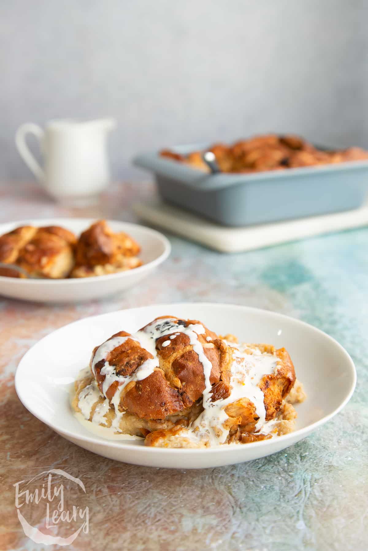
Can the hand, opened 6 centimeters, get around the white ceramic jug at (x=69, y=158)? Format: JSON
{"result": false}
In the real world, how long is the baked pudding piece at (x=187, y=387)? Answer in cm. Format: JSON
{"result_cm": 12.9}
